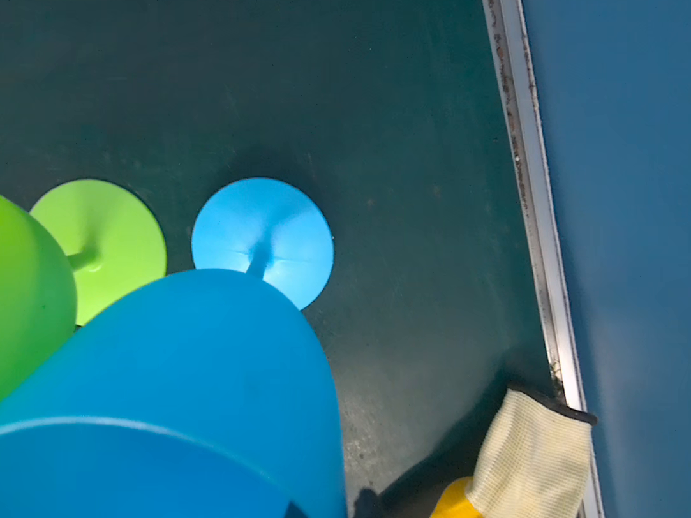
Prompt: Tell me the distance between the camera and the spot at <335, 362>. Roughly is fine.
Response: Its depth is about 25 cm.

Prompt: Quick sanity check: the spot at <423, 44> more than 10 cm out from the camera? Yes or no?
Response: yes

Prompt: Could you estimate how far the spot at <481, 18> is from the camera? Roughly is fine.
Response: 24 cm.

